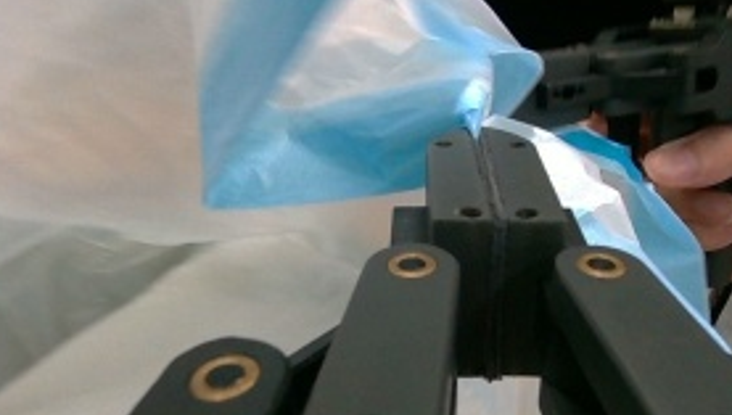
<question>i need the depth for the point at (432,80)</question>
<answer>13.2 centimeters</answer>
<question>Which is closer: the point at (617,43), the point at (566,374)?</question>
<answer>the point at (566,374)</answer>
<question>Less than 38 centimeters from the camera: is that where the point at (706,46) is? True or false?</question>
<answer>true</answer>
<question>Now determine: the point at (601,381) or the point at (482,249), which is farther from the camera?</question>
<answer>the point at (482,249)</answer>
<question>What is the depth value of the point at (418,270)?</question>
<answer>7.7 centimeters</answer>
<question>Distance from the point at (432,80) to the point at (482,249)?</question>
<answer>5.9 centimeters</answer>
